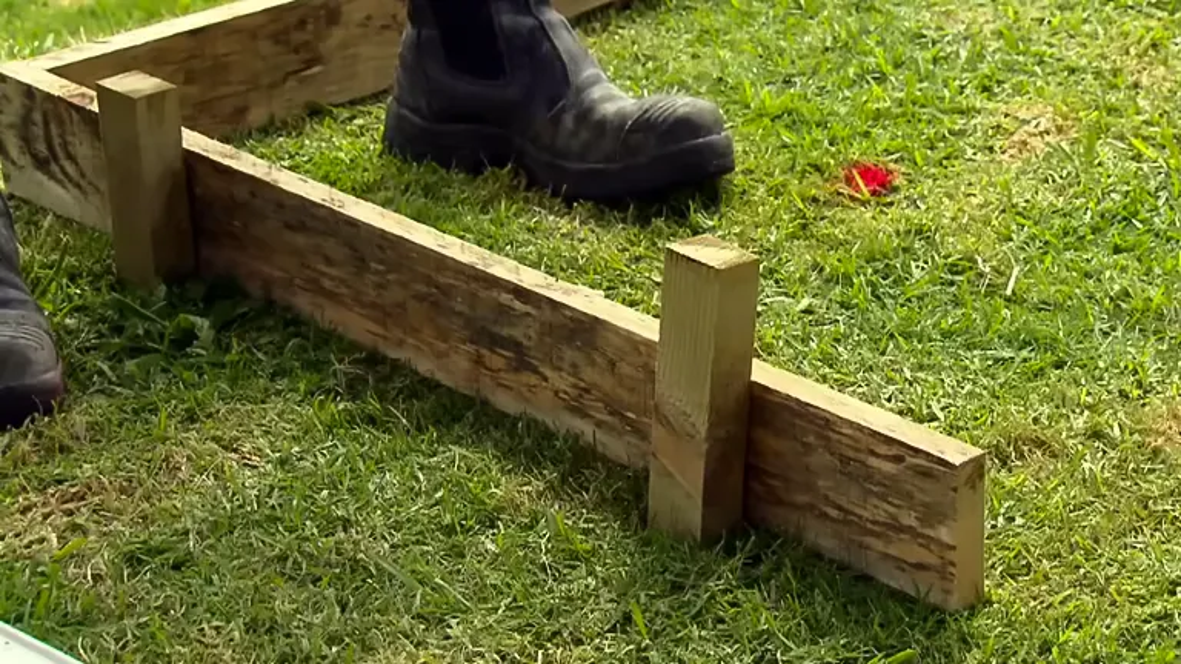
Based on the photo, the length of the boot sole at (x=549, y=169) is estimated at 0.30 m.
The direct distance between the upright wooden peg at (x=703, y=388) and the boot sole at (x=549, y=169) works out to 0.57 m.
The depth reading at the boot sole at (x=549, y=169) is 2.15 m.
